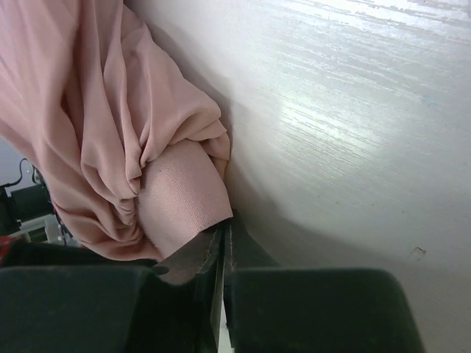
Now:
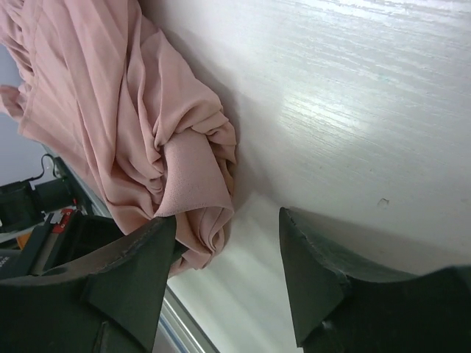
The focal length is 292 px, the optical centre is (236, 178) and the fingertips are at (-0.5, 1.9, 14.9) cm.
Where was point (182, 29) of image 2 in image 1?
[175, 29]
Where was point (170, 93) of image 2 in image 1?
[161, 97]
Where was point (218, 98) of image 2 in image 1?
[217, 106]
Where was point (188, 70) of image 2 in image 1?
[178, 71]
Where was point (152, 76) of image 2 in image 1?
[133, 75]
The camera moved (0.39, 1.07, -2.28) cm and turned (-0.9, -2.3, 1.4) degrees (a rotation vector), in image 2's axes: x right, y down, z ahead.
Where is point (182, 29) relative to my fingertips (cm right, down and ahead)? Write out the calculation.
Match in image 1: (175, 29)
Lens distortion: small
Without the rotation = (175, 29) rotated by (0.9, 2.3, -1.4) degrees = (183, 26)
Disparity in y = 26 − 29 = -3 px, too small to triangulate
Estimated depth ≈ 16.5 cm
Right of the camera = (x − centre x) × depth / focal length = (182 − 236) × 16.5 / 292 = -3.1 cm
Down from the camera = (y − centre y) × depth / focal length = (29 − 178) × 16.5 / 292 = -8.4 cm
From the fingertips = (right, down, depth) − fingertips = (-3.1, -8.4, 16.5) − (-0.5, 1.9, 14.9) = (-2.6, -10.3, 1.6) cm
Between the fingers? no
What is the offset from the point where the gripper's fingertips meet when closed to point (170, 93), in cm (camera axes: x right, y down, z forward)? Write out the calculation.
Match in image 1: (161, 97)
Lens distortion: small
Without the rotation = (161, 97) rotated by (0.9, 2.3, -1.4) degrees = (171, 95)
Disparity in y = 95 − 93 = 2 px, too small to triangulate
Estimated depth ≈ 14.0 cm
Right of the camera = (x − centre x) × depth / focal length = (170 − 236) × 14.0 / 292 = -3.2 cm
Down from the camera = (y − centre y) × depth / focal length = (93 − 178) × 14.0 / 292 = -4.1 cm
From the fingertips = (right, down, depth) − fingertips = (-3.2, -4.1, 14.0) − (-0.5, 1.9, 14.9) = (-2.7, -6.0, -0.9) cm
Between the fingers? no
